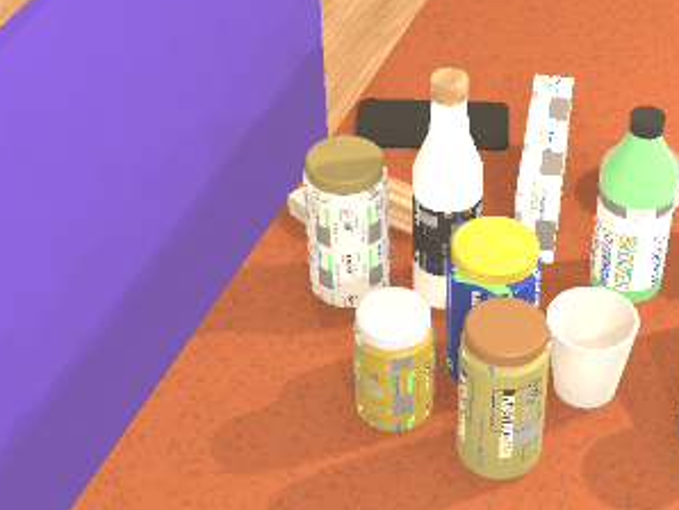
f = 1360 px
**Work out how much farther the surface at (399, 130) lies from the camera than the surface at (543, 326) does. (Unit: m) Reply in plain English.**
Around 0.4 m, I think.

**Give me the depth of the bottle @ (634, 210). (Unit: m) Reply in plain English.**
Roughly 1.1 m from the viewpoint.

**how far away is the surface at (406, 269) from the camera in this shot
(Unit: m) Reply in plain English.**
Maybe 1.3 m.

**how far away is the surface at (388, 272) from the camera in this shot
(Unit: m) Reply in plain English.**
About 1.2 m from the camera.

**How much depth separates the surface at (559, 121) from the surface at (76, 388) in m? Reply in plain English.**
I'd say 0.3 m.

